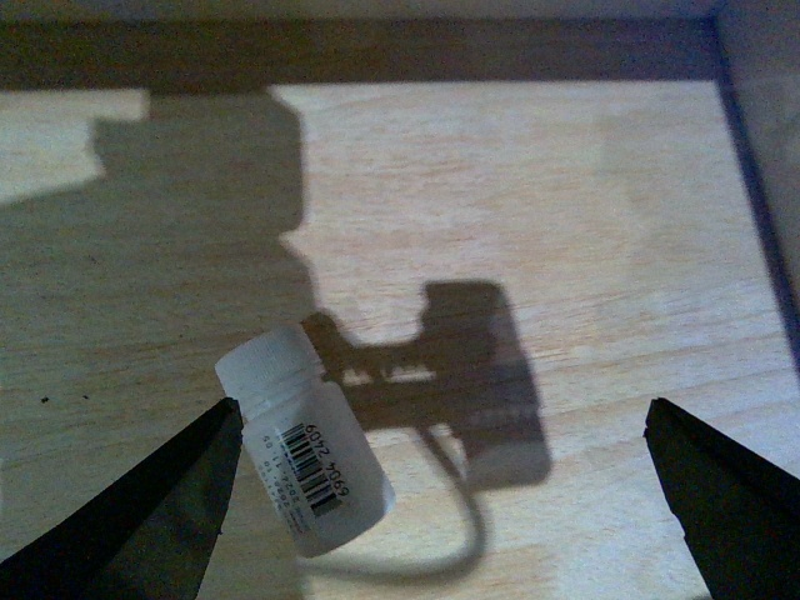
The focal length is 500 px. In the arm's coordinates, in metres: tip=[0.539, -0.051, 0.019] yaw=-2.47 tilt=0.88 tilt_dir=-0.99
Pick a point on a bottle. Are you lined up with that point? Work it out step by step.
Bottle: pixel (306, 456)
Spot straight below the gripper: (401, 440)
Offset right in the picture: about -0.027 m
Offset up in the picture: about -0.008 m
Picture right, in the arm's axes = (cos(yaw), sin(yaw)) = (cos(-2.47), sin(-2.47)) = (-0.783, -0.622)
Picture up, in the arm's axes = (-sin(yaw), cos(yaw)) = (0.622, -0.783)
Move = offset right * picture right + offset up * picture up = -0.027 * (-0.783, -0.622) + (-0.008) * (0.622, -0.783) = (0.016, 0.023) m
New position = tip + move = (0.539, -0.051) + (0.016, 0.023) = (0.555, -0.028) m
Length of the move = sqrt(0.016^2 + 0.023^2) = 0.028 m
Lined up (within 0.02 m)? 0.028 >= 0.02, so no
